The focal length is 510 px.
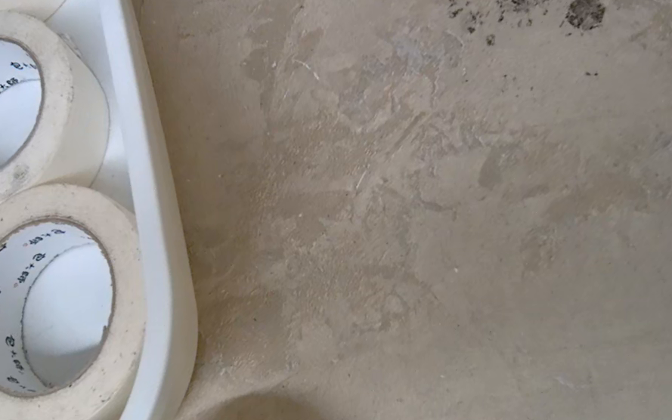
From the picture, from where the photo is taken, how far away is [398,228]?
0.856ft

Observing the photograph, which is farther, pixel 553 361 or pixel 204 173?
pixel 204 173

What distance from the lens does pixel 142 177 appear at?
180 millimetres

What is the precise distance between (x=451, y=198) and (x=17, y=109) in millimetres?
264

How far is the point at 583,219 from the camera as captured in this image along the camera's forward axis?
25.4 cm

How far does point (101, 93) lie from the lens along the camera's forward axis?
0.961ft

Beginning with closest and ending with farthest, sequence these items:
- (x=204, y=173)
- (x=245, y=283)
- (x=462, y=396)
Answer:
(x=462, y=396)
(x=245, y=283)
(x=204, y=173)

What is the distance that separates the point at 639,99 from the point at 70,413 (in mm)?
297

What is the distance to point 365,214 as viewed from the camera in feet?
0.869

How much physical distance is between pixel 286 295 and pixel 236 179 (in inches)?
2.64

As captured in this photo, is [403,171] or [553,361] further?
[403,171]

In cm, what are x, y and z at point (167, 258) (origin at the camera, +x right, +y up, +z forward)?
(-5.8, -1.6, 17.0)

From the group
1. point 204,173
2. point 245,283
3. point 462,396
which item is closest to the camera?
point 462,396

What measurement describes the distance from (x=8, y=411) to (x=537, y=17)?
1.034 feet

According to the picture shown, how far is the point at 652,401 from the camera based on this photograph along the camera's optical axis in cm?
22.6

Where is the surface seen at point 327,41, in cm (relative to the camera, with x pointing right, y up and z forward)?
(-0.7, 8.4, 30.0)

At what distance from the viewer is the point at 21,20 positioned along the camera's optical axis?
28.2cm

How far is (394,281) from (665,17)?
0.178 m

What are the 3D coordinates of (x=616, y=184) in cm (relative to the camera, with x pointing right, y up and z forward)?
(12.9, 0.8, 25.8)

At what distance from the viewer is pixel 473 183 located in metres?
0.265

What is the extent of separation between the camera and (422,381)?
23.6 centimetres

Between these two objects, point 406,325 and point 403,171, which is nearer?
point 406,325

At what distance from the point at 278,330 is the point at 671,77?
21.9cm
